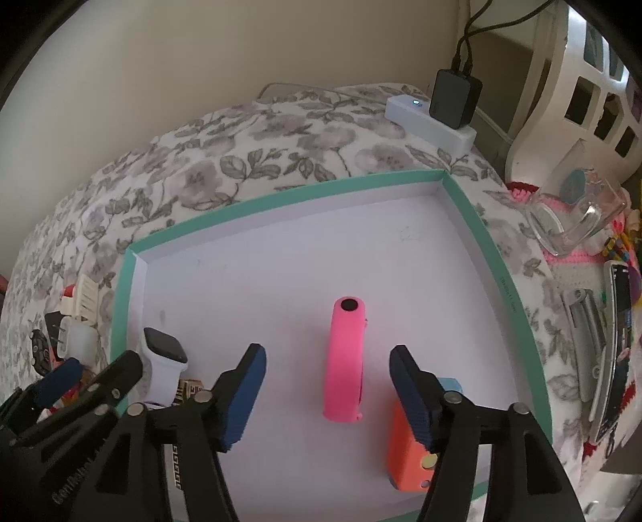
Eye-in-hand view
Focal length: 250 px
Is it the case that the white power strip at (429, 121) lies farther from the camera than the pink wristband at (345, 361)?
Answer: Yes
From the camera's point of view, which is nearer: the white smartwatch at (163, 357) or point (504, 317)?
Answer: The white smartwatch at (163, 357)
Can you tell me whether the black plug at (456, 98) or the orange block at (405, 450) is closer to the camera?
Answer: The orange block
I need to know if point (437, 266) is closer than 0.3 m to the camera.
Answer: Yes
